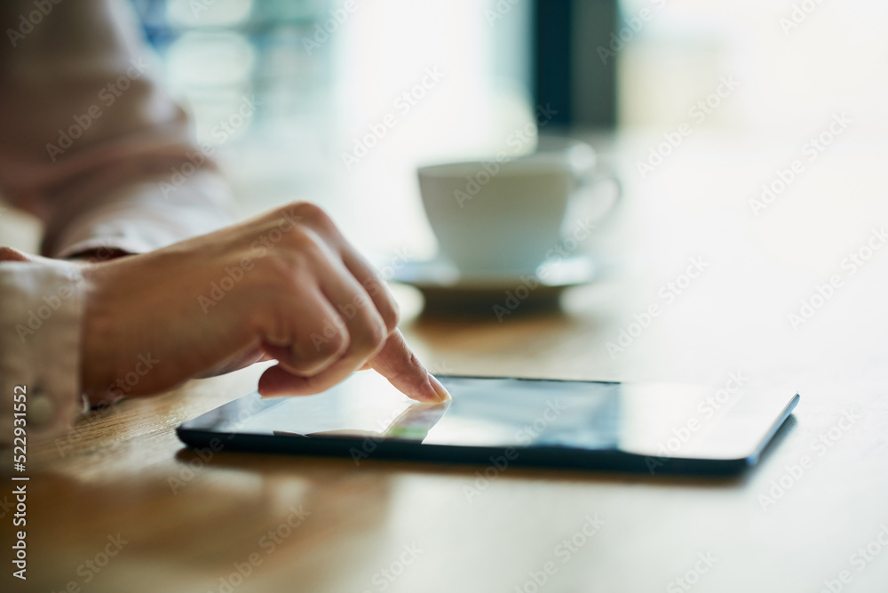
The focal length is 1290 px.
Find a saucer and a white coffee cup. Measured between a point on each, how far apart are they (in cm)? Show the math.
Saucer: pixel (495, 284), depth ≈ 79.9 cm
White coffee cup: pixel (507, 205), depth ≈ 82.5 cm
Gap across the image ≈ 5.2 cm
Depth gap = 82.5 - 79.9 = 2.6 cm
Total distance = sqrt(gap across the image^2 + depth gap^2) = sqrt(5.2^2 + 2.6^2) = 5.8 cm
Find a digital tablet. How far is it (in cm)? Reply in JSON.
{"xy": [510, 424], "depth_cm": 51.6}
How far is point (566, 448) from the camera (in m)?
0.486
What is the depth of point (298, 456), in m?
0.510
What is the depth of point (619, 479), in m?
0.477
